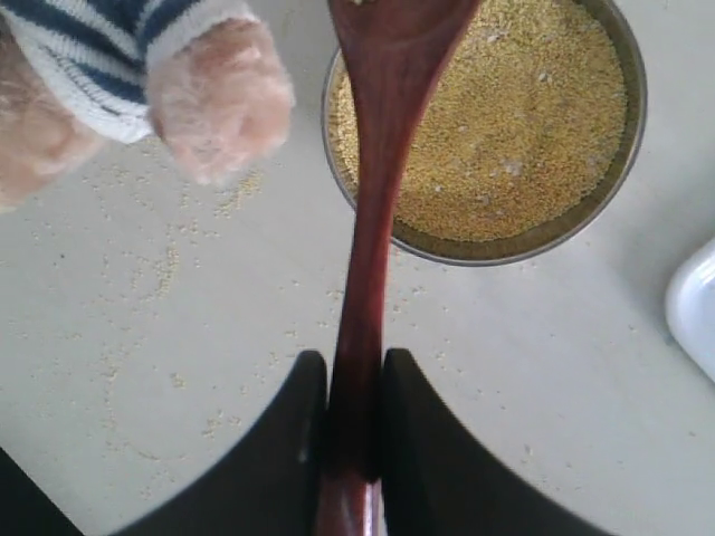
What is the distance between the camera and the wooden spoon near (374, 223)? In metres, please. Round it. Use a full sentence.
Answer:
The camera is separated from the wooden spoon near (374, 223) by 0.11 metres.
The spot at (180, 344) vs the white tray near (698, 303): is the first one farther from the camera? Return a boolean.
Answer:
True
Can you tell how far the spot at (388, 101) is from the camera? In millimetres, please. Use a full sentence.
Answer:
Measured from the camera, the spot at (388, 101) is 109 millimetres away.
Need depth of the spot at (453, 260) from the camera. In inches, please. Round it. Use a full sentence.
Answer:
From the viewpoint of this photo, the spot at (453, 260) is 10 inches away.
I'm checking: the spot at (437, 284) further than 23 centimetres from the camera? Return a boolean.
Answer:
True
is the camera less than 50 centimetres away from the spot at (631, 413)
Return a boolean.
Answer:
True
